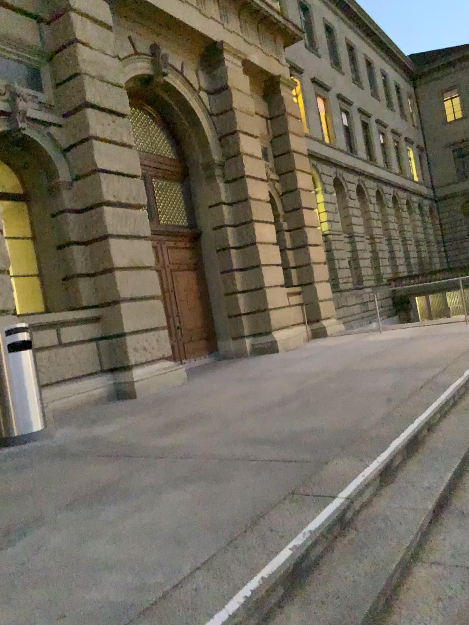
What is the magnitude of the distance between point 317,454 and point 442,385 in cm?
192

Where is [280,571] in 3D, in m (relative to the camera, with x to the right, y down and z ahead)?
(0.19, 1.05, 2.05)

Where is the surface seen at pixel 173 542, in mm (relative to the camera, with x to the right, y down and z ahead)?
(-278, 1096, 2412)

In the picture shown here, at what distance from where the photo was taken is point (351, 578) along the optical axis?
2133 mm

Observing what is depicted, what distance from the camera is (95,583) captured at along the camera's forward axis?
7.02 ft

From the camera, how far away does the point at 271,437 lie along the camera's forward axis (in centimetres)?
404

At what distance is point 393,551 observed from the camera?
230 centimetres

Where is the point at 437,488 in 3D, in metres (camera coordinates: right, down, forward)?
(1.15, 1.03, 2.94)

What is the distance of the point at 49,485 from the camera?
367 centimetres

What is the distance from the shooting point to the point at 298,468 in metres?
3.19

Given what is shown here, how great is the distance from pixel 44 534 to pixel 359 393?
3098mm

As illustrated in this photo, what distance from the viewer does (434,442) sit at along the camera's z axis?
3697 mm

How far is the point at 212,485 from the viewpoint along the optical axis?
3135mm

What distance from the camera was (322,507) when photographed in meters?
2.54
